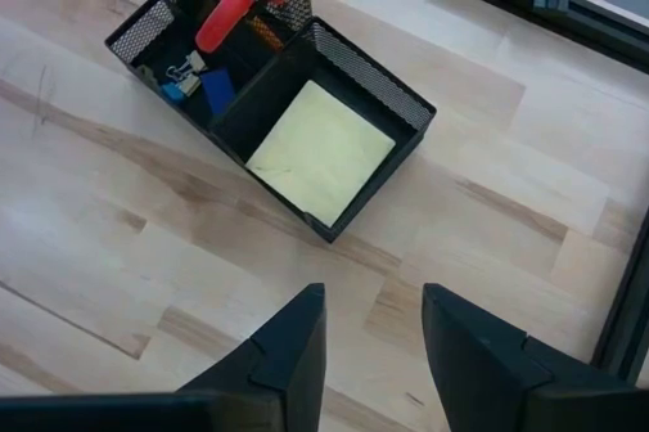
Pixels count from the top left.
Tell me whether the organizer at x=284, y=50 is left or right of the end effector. Left.
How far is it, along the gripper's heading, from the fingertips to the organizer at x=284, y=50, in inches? 8.0 in.
